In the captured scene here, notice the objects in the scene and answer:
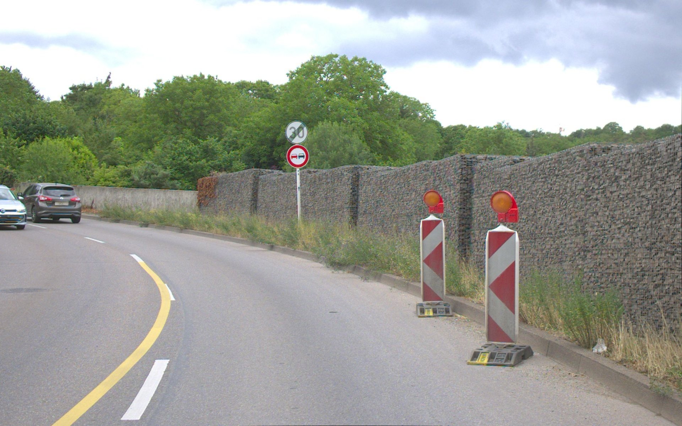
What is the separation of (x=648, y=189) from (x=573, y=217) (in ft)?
8.10

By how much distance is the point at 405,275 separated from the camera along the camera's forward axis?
20.0 m

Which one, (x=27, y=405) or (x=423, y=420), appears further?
(x=27, y=405)

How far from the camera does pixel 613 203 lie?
13.0 meters

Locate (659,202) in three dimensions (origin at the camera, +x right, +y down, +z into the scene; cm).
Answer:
(309, -6, 1172)

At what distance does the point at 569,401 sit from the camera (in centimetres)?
908

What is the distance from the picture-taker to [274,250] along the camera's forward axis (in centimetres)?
3047

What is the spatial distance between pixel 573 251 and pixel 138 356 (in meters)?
5.54

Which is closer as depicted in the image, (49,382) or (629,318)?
(49,382)

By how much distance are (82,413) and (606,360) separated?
14.4ft

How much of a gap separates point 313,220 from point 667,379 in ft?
68.6

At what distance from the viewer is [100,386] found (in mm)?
9892

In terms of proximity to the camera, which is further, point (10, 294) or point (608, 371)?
point (10, 294)

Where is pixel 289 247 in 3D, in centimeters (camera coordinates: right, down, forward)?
(-120, 95, 2959)

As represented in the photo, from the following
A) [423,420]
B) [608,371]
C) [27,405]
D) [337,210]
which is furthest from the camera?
[337,210]

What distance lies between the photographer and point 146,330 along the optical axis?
1372 centimetres

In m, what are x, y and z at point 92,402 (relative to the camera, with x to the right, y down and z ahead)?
(-1.82, 1.42, 8.99)

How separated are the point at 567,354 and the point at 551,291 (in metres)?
1.31

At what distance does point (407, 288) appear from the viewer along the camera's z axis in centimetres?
1883

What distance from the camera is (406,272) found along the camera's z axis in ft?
65.4

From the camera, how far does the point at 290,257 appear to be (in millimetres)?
27435

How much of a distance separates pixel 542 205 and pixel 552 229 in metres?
0.55

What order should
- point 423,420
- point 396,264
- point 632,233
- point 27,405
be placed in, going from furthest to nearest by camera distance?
point 396,264 > point 632,233 > point 27,405 > point 423,420
